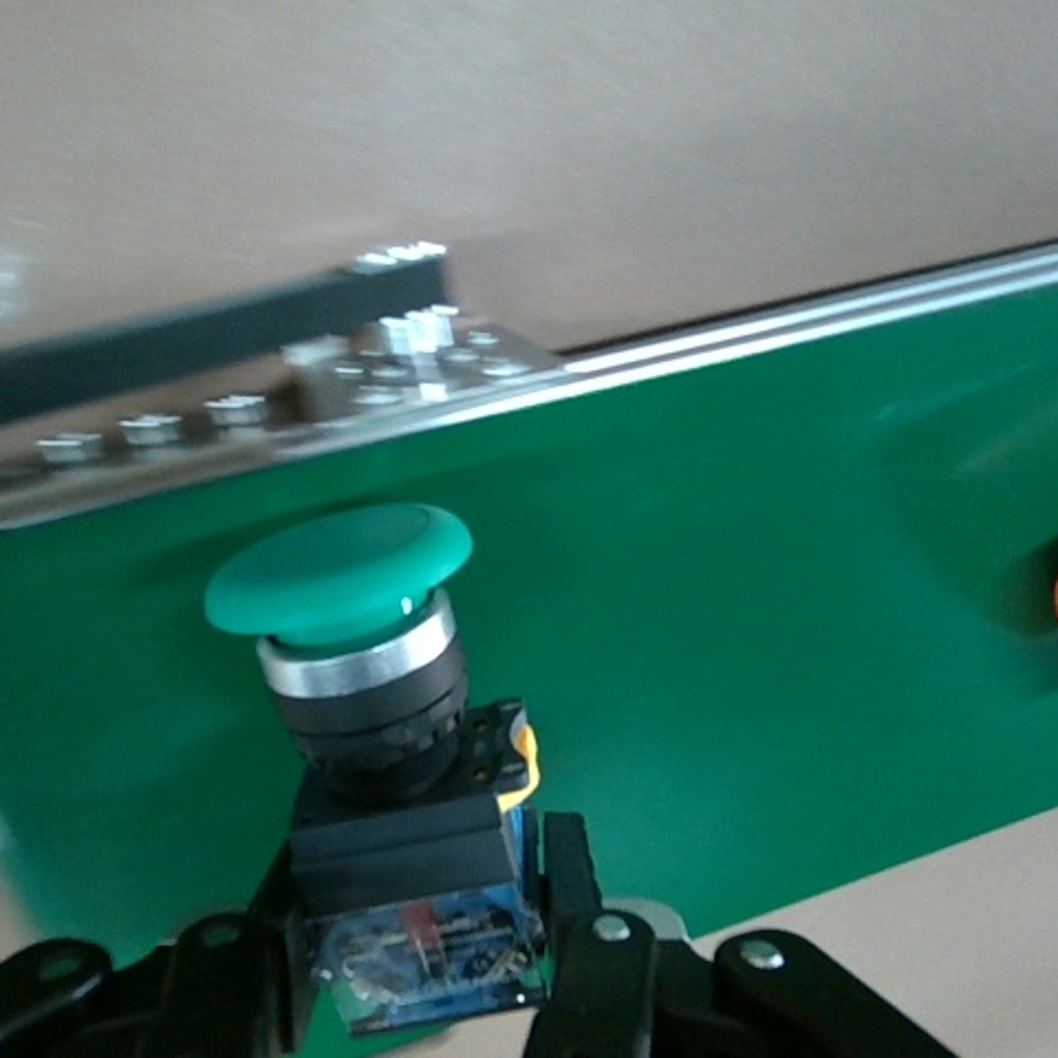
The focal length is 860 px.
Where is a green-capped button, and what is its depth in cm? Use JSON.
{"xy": [338, 576], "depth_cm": 12.1}
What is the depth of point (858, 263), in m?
0.242
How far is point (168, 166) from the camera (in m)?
0.189
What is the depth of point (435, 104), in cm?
19.8
